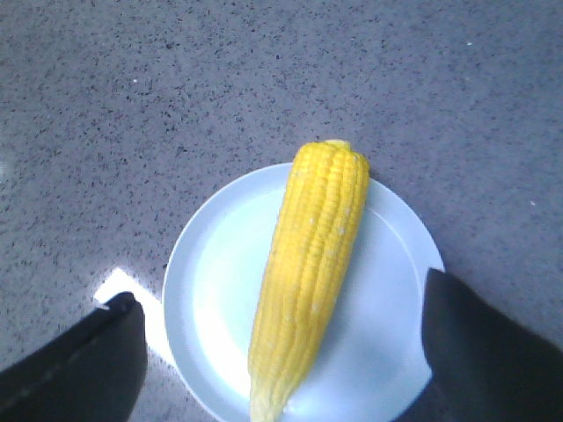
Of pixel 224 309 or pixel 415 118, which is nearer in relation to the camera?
pixel 224 309

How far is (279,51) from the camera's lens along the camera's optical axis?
1.164 ft

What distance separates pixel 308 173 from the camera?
260 mm

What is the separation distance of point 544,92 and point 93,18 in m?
0.369

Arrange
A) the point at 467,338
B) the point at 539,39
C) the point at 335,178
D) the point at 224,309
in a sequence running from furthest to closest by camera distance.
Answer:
the point at 539,39 → the point at 224,309 → the point at 335,178 → the point at 467,338

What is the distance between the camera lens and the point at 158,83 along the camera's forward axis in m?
0.352

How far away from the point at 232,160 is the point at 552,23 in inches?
10.90

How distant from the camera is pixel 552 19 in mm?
348

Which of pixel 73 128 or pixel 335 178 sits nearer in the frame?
pixel 335 178

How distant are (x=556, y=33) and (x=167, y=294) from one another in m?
0.355

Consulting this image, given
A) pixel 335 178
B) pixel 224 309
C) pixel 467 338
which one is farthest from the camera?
pixel 224 309

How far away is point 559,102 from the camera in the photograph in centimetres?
32.9

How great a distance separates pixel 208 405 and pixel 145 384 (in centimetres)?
5.1

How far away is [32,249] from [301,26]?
0.270 m

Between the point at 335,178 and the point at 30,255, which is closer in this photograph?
the point at 335,178

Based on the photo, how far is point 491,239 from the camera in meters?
0.304

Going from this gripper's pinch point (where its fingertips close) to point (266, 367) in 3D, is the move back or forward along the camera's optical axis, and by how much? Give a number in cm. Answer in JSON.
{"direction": "forward", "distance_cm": 13.7}

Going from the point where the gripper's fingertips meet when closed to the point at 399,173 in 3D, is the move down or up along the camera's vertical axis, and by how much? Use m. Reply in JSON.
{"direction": "up", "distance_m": 0.052}

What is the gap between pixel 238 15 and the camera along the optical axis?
1.200 ft

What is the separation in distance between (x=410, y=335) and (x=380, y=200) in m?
0.090

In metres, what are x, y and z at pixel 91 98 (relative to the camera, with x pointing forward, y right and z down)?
(0.351, -0.151, -0.083)

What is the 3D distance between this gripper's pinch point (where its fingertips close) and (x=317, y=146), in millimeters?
165

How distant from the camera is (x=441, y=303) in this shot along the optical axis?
4.18 inches

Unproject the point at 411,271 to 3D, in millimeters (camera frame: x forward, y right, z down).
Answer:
(292, 89, 47)

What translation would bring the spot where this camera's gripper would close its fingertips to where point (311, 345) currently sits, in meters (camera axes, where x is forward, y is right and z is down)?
(0.139, 0.016, 0.053)

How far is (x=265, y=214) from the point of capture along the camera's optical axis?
1.025 ft

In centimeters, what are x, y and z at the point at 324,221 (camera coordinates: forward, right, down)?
(25.3, 2.7, 1.2)
